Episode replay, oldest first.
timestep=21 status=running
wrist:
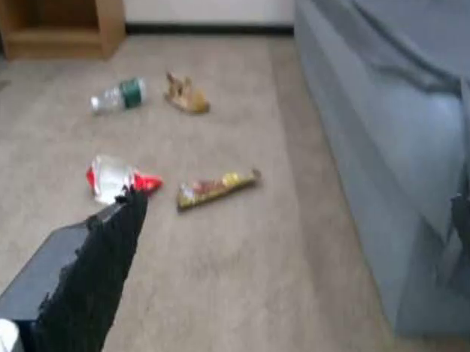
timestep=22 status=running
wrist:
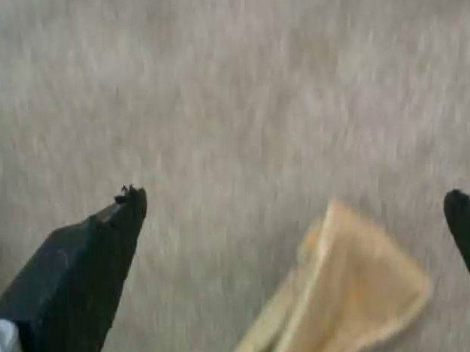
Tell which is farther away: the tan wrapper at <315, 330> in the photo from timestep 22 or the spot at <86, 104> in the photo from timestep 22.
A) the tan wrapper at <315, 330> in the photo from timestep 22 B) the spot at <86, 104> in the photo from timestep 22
B
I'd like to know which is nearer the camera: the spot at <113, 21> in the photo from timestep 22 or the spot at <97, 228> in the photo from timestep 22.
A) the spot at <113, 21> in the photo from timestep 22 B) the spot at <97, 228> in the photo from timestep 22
B
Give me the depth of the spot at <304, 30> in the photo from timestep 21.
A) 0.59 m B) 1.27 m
B
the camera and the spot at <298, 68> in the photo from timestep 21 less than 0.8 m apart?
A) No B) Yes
A
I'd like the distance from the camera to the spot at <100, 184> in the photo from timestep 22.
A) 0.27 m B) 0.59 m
A
